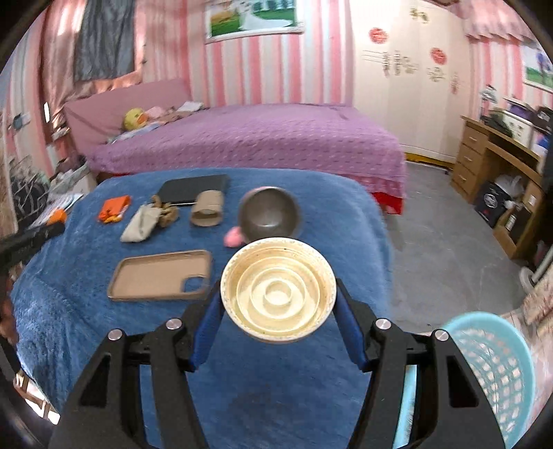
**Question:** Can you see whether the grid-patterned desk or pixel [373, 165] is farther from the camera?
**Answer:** I can't tell, because I don't see any grid-patterned desk.

**Question:** Is there a cream lid in view? Answer yes or no.
**Answer:** yes

